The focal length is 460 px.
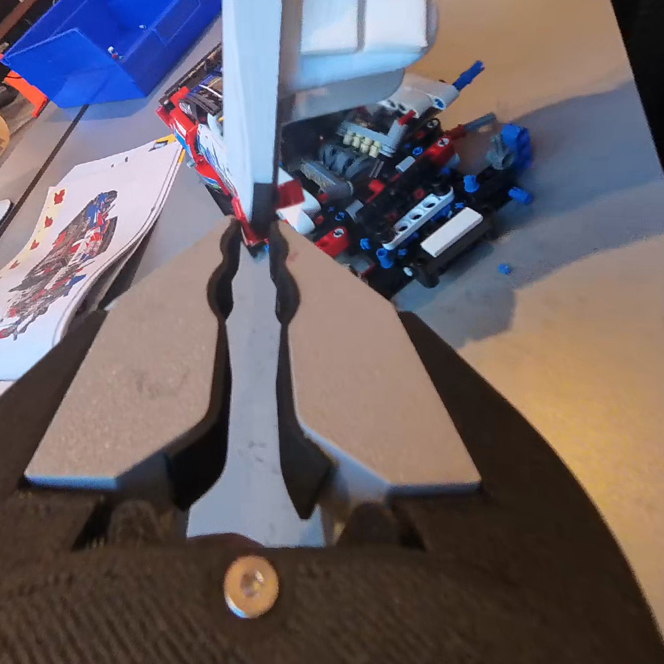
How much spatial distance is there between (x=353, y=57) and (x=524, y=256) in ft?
0.390

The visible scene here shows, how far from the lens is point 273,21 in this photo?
0.105 meters

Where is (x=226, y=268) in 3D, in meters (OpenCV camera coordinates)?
(-0.026, -0.016, 0.105)

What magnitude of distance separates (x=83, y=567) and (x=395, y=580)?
0.035 m

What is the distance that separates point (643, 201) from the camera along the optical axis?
0.195 meters

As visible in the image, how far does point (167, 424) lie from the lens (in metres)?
0.071

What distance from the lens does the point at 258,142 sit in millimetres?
121

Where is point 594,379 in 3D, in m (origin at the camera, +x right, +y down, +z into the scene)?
(0.084, 0.013, 0.174)

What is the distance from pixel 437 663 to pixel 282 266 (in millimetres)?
76

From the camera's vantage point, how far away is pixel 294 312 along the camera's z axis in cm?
9.7

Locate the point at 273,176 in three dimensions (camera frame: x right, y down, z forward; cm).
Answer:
(-1.8, -4.6, 12.8)

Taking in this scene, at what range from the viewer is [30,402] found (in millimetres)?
70

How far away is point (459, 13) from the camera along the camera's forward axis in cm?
30.4

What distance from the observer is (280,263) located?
0.109 metres

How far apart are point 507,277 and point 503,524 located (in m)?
0.151

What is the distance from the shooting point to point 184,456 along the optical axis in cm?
6.9
